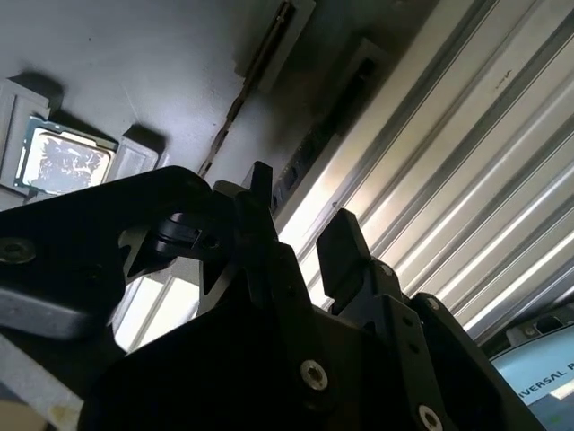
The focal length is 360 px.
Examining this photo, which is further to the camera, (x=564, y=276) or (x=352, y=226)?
(x=564, y=276)

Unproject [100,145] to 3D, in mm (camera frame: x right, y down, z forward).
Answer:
(-86, -32, 162)

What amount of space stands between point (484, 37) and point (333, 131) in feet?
0.277

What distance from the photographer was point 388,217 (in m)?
0.203

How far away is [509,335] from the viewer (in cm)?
24.4

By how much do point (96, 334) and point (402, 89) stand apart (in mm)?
159

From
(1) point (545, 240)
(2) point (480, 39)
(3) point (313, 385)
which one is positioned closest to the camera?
(3) point (313, 385)

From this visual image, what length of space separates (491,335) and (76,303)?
281mm

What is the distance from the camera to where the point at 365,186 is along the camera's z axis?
193mm

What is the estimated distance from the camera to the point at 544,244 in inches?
8.63

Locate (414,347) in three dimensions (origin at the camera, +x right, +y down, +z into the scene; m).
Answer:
(0.030, 0.031, 0.082)

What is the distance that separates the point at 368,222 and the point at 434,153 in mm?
51

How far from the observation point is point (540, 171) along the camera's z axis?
0.194 meters

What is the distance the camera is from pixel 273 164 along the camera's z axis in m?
0.175

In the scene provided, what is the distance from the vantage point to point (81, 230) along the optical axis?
2.95 inches

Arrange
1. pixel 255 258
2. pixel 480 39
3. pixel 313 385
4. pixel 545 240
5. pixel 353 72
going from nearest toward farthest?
pixel 313 385 < pixel 255 258 < pixel 353 72 < pixel 480 39 < pixel 545 240

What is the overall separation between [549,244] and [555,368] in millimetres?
83

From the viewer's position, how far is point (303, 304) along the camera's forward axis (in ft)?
0.260

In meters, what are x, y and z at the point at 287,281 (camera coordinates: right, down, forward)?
(0.000, 0.016, 0.085)

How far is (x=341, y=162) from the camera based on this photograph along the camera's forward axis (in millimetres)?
185

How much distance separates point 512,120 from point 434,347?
138 millimetres

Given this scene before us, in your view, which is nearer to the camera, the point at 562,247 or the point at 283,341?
the point at 283,341

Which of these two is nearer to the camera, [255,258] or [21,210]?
[21,210]
